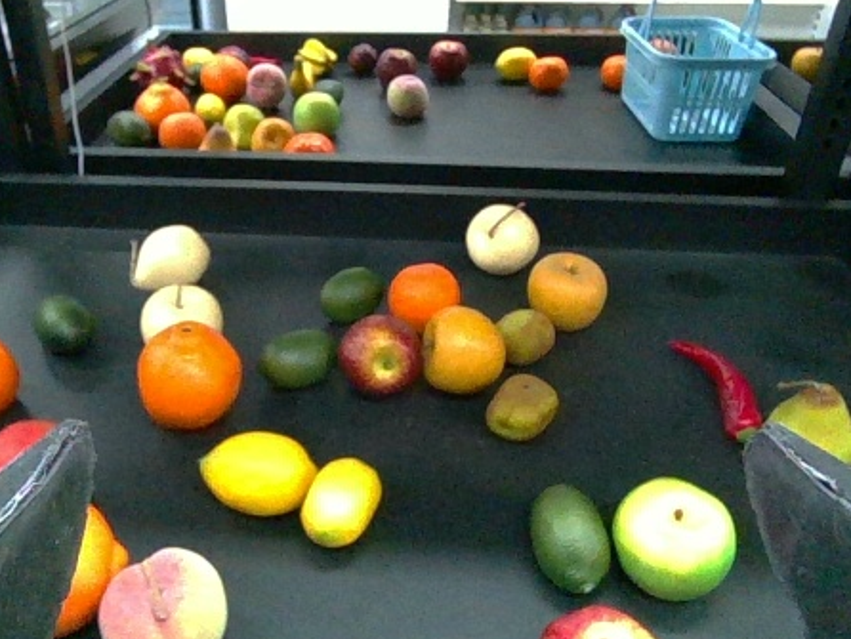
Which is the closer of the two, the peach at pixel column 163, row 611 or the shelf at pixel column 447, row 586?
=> the peach
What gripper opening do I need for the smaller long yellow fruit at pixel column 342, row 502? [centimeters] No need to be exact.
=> about 6 centimeters
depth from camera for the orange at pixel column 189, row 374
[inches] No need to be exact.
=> about 27 inches
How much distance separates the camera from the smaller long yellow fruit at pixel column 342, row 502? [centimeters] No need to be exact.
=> about 59 centimeters
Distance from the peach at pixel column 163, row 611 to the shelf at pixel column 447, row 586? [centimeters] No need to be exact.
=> about 21 centimeters
